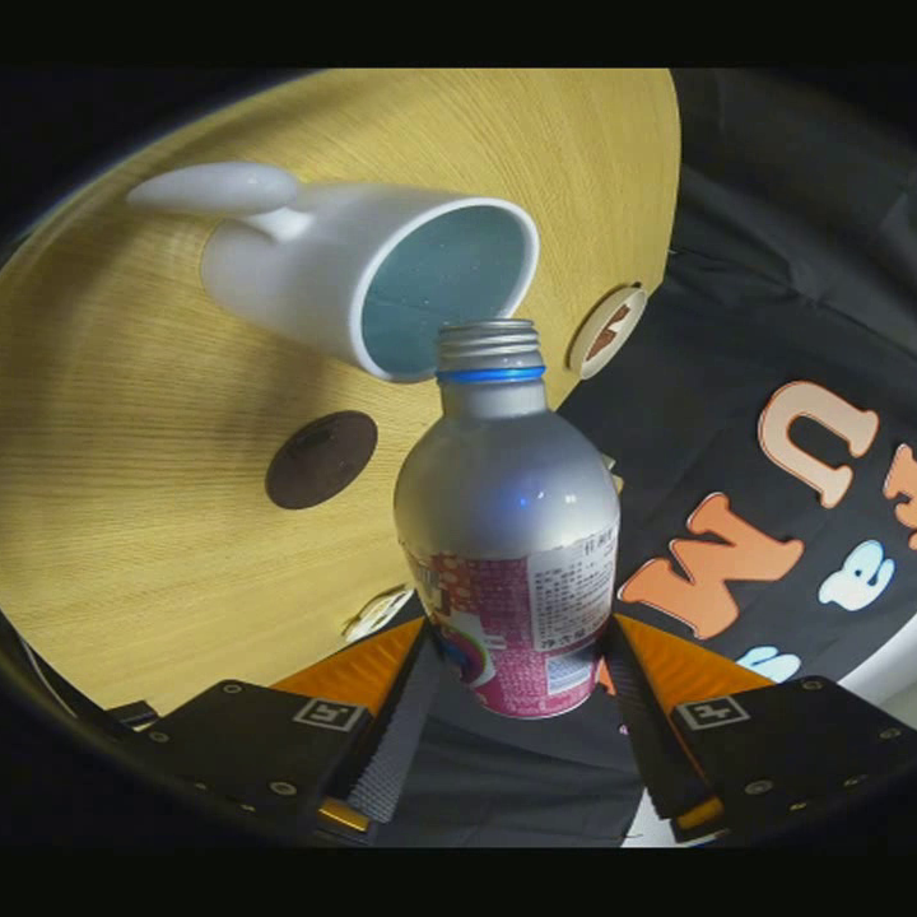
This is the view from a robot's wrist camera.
(1) Taking horizontal pixel position as a number rising toward the right, does the silver bottle near column 507, row 510 score lower than the white cup?
Solution: No.
(2) If a bug swapped left and right in a detector, which object would it wrongly call the left one, the silver bottle near column 507, row 510 or the white cup?
Solution: The silver bottle.
(3) Compared with the white cup, does the silver bottle near column 507, row 510 have more room between it and the photo's bottom edge?
Solution: No.
